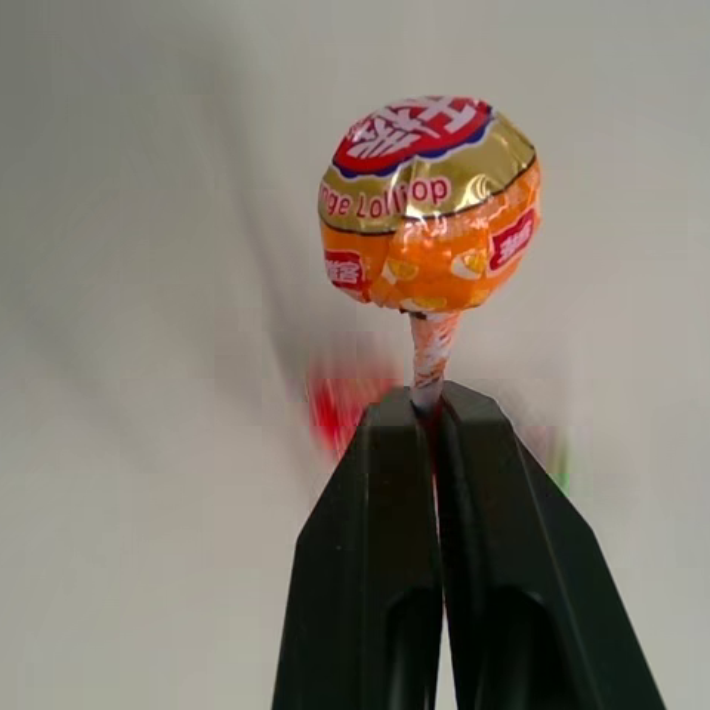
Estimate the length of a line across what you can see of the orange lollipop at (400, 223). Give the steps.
Actual size: about 2.9 cm
Edges: (322, 176), (502, 285)
Size in pixels = sqrt((502 - 322)^2 + (285 - 176)^2) = 210 px
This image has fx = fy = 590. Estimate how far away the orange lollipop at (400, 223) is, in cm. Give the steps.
Distance = focal length * actual size / size in pixels = 590 * 2.9 / 210 = 8.1 cm
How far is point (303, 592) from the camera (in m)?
0.061
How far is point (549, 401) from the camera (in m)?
0.171
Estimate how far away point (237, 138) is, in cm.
15.7
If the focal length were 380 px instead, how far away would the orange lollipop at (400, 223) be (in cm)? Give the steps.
Distance = focal length * actual size / size in pixels = 380 * 2.9 / 210 = 5.2 cm
